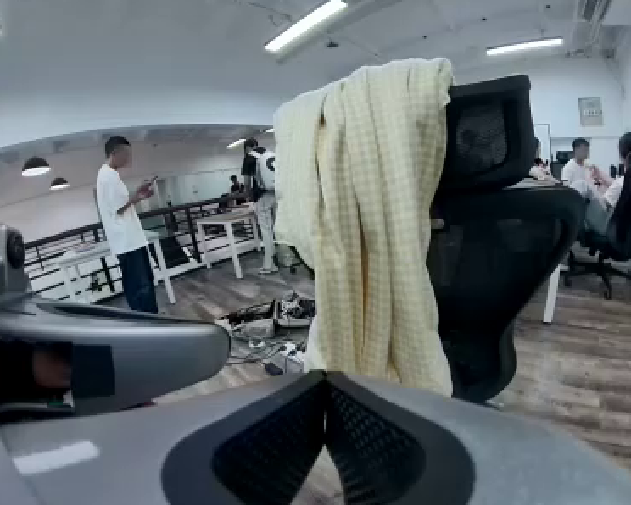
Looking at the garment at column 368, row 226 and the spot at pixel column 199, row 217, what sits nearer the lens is the garment at column 368, row 226.
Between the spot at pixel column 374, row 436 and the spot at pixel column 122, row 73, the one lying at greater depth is the spot at pixel column 122, row 73.
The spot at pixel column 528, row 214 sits 26.6cm from the camera.
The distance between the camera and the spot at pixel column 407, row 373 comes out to 18.0cm.
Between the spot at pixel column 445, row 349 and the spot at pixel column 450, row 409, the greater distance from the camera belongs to the spot at pixel column 445, row 349.
